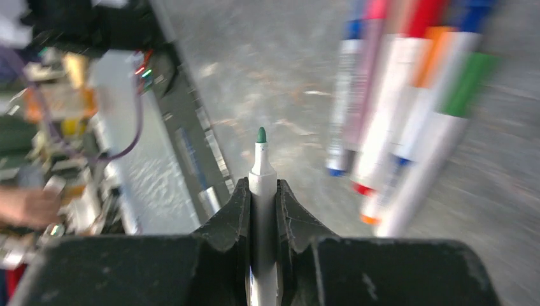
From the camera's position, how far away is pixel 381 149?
0.162 metres

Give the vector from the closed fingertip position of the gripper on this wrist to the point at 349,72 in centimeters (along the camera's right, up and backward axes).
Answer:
(5.3, 6.9, -2.6)

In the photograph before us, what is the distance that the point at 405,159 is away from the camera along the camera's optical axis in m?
0.154

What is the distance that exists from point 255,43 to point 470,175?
19.4cm

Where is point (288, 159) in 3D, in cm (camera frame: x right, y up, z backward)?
(1.8, -0.5, -24.4)

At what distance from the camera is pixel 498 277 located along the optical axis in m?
0.144

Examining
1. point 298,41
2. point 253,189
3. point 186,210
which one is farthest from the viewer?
point 186,210

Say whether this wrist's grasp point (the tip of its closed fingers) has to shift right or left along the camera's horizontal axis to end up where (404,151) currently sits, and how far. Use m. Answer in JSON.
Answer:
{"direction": "right", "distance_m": 0.078}

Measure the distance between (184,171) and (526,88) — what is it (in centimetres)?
37.1

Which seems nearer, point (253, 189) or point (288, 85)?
point (253, 189)

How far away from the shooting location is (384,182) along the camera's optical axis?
0.551 feet

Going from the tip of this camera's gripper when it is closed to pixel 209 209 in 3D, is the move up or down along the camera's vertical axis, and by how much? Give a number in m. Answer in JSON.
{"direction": "down", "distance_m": 0.057}

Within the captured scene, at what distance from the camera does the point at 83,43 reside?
1.076ft

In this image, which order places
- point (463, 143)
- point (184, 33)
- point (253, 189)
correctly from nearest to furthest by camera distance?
point (253, 189), point (463, 143), point (184, 33)

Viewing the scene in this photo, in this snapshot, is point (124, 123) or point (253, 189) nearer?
point (253, 189)

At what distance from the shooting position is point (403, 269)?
0.105ft

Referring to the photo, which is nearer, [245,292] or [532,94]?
[245,292]

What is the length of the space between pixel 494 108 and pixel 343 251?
0.478 ft

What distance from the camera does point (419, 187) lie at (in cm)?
16.2

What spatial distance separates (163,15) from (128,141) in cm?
30.7

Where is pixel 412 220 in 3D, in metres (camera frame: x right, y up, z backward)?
(0.090, -0.042, -0.172)

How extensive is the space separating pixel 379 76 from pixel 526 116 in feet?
0.231

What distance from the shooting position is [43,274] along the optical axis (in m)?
0.032

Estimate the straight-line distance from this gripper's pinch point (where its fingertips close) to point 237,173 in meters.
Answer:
0.163

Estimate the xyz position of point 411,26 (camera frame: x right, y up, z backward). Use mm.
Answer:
(74, 66, -142)

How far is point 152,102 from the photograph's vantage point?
45.0 cm

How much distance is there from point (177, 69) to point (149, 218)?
346mm
